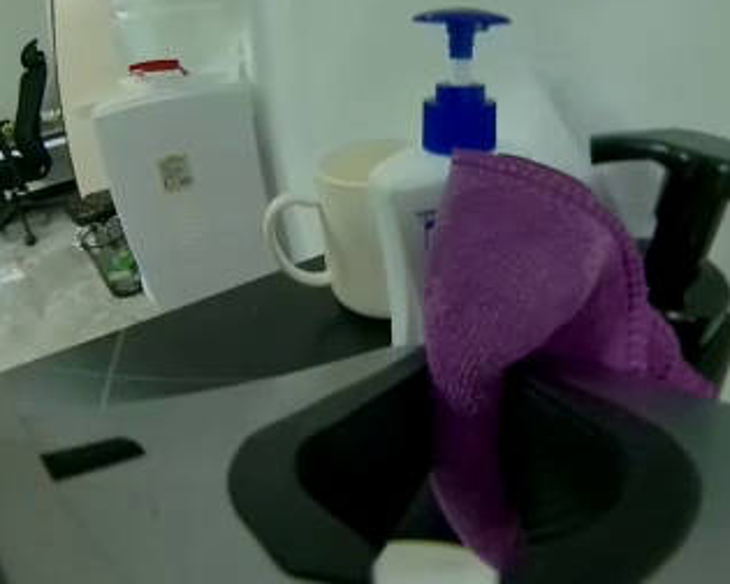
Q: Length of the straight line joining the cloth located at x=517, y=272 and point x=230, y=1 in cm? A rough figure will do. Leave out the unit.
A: 75
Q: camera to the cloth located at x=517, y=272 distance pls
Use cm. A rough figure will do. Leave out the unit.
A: 9
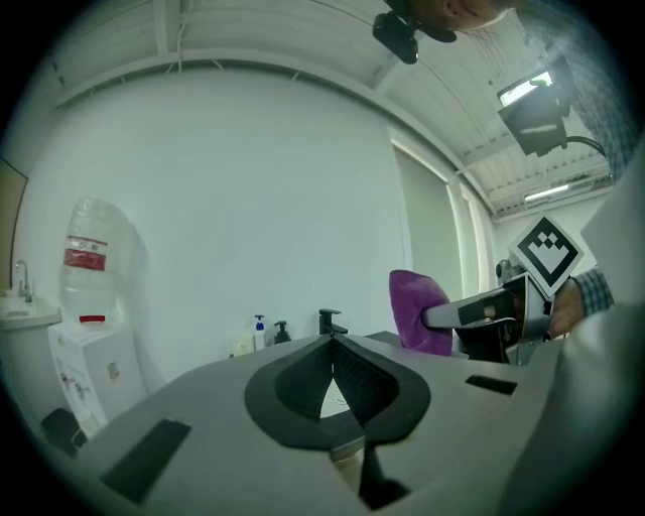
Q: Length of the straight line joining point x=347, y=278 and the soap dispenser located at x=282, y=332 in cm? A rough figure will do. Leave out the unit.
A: 41
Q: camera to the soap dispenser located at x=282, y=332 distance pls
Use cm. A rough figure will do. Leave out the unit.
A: 59
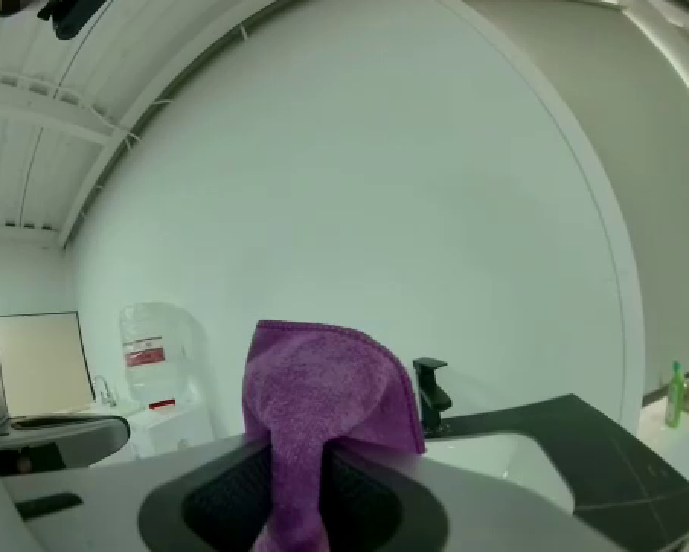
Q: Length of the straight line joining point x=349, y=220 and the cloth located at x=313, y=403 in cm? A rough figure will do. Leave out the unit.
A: 65
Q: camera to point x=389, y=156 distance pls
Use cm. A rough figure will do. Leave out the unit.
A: 69
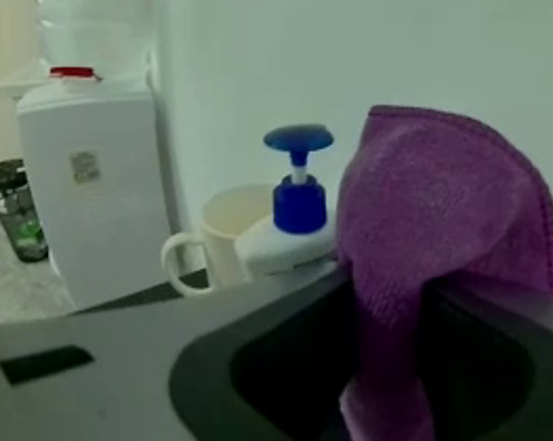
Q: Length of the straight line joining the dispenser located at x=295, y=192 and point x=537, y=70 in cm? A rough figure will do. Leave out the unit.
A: 13
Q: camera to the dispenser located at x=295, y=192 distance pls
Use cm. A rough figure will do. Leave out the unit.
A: 18
